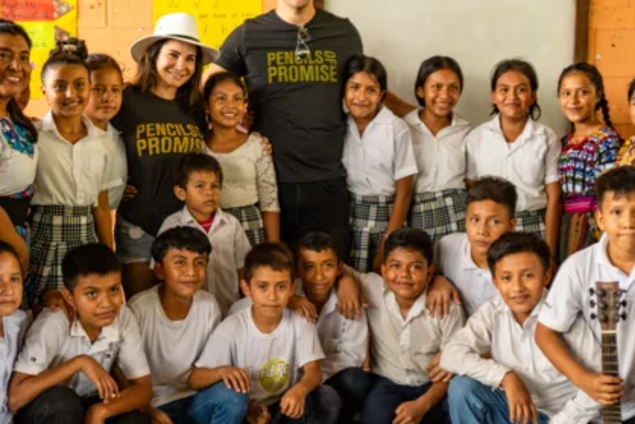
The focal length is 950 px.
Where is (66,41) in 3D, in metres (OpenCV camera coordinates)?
(-0.86, -0.58, 3.27)

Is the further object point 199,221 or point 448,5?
point 448,5

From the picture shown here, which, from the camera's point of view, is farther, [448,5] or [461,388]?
[448,5]

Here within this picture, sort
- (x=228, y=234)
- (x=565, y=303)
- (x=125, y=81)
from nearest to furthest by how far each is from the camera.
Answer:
(x=565, y=303) → (x=228, y=234) → (x=125, y=81)

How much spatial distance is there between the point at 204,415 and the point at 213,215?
0.67 metres

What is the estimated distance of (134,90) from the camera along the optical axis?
10.8 feet

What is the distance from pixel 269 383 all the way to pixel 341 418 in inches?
12.4

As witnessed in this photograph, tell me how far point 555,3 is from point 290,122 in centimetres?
141

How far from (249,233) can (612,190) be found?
126cm

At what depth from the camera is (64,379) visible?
8.75 ft

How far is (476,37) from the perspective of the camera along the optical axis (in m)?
4.11

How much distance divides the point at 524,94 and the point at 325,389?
1.33m

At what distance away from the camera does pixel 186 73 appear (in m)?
3.28

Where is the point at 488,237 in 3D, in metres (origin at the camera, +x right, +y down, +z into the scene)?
(0.56, 0.09, 3.15)

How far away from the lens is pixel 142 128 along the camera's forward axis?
10.5ft

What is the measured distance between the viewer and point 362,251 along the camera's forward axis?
11.5 feet

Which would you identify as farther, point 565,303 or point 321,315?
point 321,315

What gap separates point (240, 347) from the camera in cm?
306

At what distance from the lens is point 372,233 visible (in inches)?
138

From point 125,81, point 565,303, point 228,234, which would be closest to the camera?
point 565,303

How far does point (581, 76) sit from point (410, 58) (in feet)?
2.73

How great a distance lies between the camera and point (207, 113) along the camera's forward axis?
3.38 m

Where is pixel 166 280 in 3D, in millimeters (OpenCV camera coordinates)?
(-477, 216, 3010)
